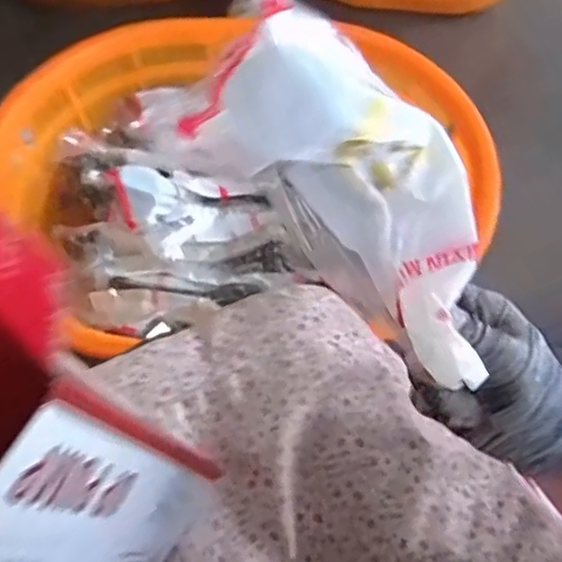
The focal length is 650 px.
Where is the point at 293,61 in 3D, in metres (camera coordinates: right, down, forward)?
(0.007, -0.111, 0.313)

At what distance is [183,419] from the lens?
0.474 meters

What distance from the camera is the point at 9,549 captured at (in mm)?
242

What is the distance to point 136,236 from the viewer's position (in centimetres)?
84.8

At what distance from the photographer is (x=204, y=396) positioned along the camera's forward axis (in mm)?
483

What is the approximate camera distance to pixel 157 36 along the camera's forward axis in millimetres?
867

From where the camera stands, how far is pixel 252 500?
0.464m

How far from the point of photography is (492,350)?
0.357m

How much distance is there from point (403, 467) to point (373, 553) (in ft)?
0.184

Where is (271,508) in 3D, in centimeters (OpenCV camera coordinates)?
(-0.3, 14.4, 46.1)

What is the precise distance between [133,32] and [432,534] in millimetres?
710

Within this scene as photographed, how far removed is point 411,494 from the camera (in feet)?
1.513

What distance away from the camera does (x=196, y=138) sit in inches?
13.36

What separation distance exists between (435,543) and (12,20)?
1332 mm

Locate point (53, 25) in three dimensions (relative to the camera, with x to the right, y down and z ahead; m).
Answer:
(-0.471, -0.540, 1.331)
